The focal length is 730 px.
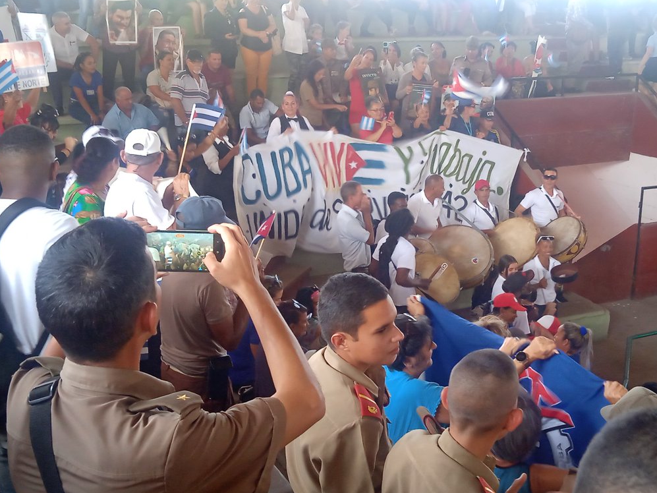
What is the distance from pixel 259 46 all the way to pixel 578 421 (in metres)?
6.88

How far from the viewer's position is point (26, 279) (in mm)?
2388

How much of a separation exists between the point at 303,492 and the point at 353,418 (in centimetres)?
38

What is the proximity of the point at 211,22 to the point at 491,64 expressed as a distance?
5.13m

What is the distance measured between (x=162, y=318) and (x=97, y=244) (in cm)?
213

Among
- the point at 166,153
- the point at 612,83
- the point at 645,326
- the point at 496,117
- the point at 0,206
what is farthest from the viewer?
the point at 612,83

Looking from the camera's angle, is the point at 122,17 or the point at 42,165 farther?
the point at 122,17

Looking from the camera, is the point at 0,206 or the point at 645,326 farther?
the point at 645,326

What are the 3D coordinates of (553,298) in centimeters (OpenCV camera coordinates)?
(253, 59, 818)

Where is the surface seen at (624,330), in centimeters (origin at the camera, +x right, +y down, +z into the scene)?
(382, 108, 933)

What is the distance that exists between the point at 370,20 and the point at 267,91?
3672 mm

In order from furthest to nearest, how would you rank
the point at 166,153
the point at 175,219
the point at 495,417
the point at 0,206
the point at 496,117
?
the point at 496,117, the point at 166,153, the point at 175,219, the point at 0,206, the point at 495,417

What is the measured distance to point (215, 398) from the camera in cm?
360

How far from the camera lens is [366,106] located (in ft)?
30.4

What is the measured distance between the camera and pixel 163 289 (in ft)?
11.8

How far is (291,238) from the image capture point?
808cm

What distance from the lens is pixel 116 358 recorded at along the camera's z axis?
150cm

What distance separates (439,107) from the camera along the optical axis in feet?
33.2

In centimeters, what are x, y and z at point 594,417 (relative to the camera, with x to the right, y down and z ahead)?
(137, 88, 370)

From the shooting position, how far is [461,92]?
10.2 metres

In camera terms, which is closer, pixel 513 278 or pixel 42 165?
pixel 42 165

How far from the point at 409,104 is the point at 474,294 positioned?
2.86 m

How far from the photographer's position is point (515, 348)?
3.66m
